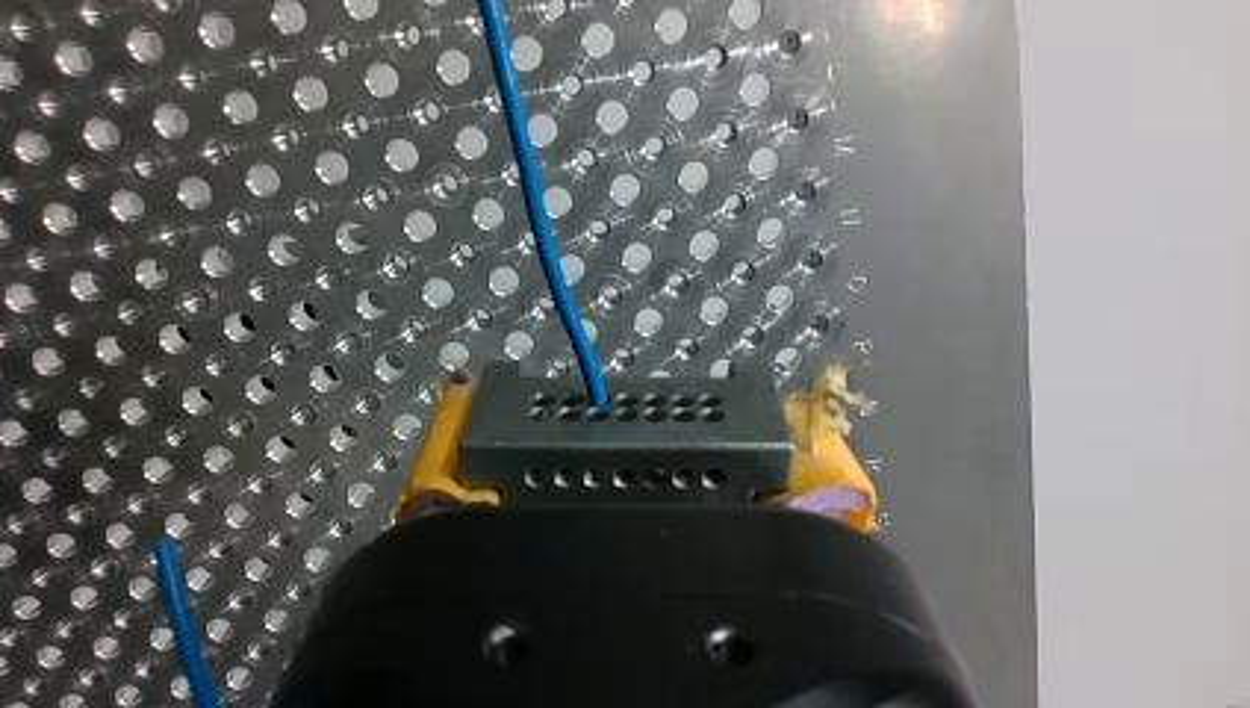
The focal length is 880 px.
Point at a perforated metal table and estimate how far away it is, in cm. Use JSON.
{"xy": [944, 222], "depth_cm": 25.8}
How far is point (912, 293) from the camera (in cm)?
26.5
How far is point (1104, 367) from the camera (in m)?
0.278
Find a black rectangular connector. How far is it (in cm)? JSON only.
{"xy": [620, 435], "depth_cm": 11.3}
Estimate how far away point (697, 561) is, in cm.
7.9
